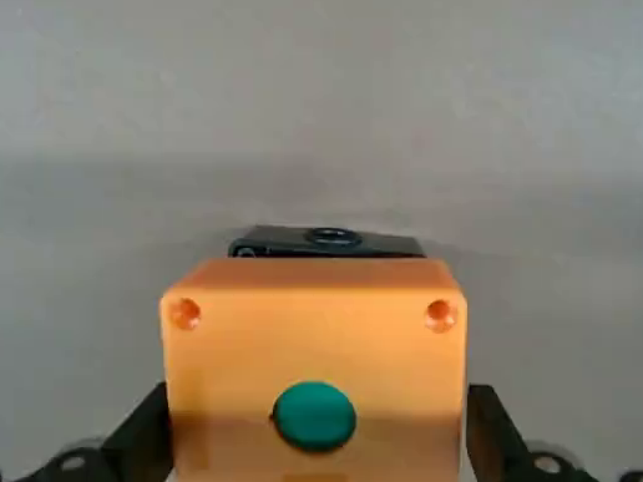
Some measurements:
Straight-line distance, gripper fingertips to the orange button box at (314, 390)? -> 1.4 inches
